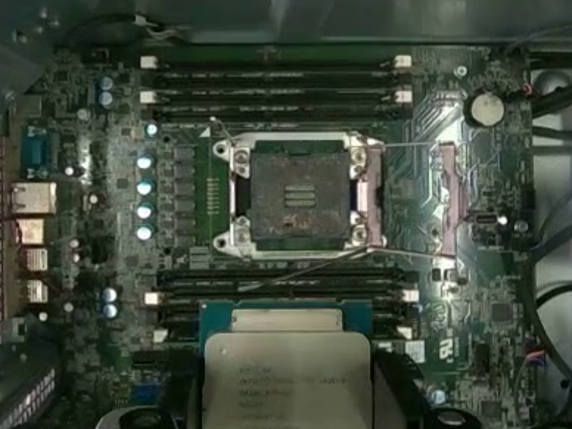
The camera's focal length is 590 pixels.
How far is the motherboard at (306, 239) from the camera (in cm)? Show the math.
Real size ≈ 29.7 cm
Opposite edges: (17, 237), (526, 241)
Size in pixels = √((526 - 17)² + (241 - 237)²) = 509 px
Distance = focal length · real size / size in pixels = 590 · 29.7 / 509 = 34.4 cm
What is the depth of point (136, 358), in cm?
34.4
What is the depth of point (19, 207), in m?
0.318
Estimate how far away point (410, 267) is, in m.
0.351
